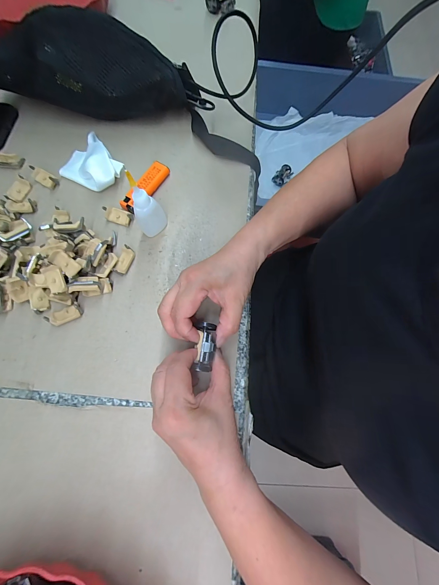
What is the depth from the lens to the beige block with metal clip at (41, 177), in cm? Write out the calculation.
Opposite edges: (28, 165), (58, 184)
Real size parallel to the image plane ≈ 4.8 cm
Size in pixels = √((58 − 28)² + (184 − 165)²) = 36 px
Focal length ≈ 250 px
Depth = focal length × real size ÷ size in pixels = 250 × 4.8 ÷ 36 = 33.3 cm
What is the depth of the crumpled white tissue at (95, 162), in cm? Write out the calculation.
Opposite edges: (95, 133), (60, 176)
Real size parallel to the image plane ≈ 7.3 cm
Size in pixels = √((95 − 60)² + (176 − 133)²) = 55 px
Depth = focal length × real size ÷ size in pixels = 250 × 7.3 ÷ 55 = 33.2 cm
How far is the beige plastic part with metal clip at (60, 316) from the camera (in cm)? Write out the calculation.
Opposite edges: (47, 321), (80, 308)
Real size parallel to the image plane ≈ 4.0 cm
Size in pixels = √((80 − 47)² + (321 − 308)²) = 35 px
Depth = focal length × real size ÷ size in pixels = 250 × 4.0 ÷ 35 = 28.6 cm
